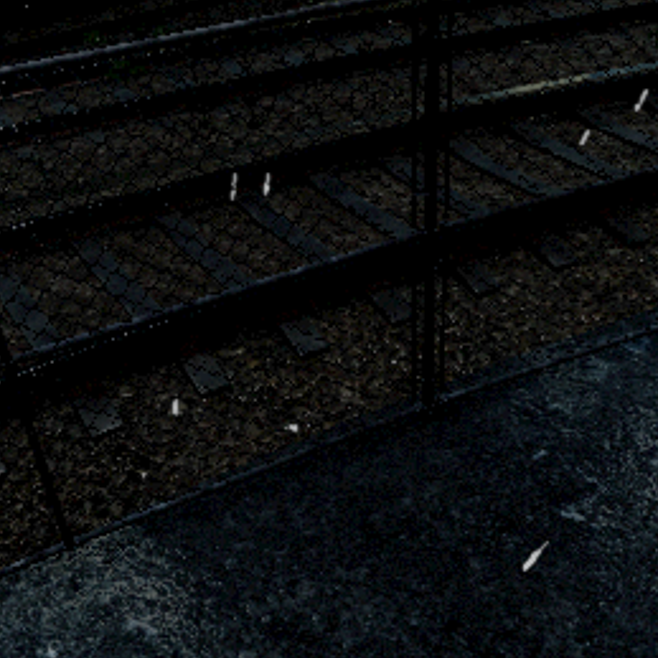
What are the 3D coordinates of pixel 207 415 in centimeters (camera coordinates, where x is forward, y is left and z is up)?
(441, 68, -50)

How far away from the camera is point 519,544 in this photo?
141 inches

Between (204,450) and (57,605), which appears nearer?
(57,605)

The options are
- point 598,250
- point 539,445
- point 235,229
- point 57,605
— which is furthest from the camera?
point 235,229

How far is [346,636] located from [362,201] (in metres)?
4.11

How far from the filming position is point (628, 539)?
11.8 ft

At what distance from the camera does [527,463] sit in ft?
13.3

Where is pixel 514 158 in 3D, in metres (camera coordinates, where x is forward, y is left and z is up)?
(7.34, -1.58, 1.43)

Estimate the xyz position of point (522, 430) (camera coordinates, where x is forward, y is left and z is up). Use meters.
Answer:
(4.28, -0.99, -0.55)

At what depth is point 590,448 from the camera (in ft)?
13.5

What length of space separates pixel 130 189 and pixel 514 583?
213 inches

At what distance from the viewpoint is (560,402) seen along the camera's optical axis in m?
4.47

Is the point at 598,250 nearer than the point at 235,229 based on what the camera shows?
Yes

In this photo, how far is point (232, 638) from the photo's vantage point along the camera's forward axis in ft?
10.5

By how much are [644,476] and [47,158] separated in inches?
262

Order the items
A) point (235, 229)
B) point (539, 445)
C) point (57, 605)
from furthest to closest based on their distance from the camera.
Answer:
point (235, 229) > point (539, 445) > point (57, 605)

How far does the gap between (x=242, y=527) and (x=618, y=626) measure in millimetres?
1666

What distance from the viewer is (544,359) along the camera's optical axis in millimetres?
4836

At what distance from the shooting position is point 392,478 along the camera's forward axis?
4.00 m

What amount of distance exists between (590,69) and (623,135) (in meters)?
2.70

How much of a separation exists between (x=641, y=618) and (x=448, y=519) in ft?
2.96

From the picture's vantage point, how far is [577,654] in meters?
3.09

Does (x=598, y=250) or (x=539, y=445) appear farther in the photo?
(x=598, y=250)
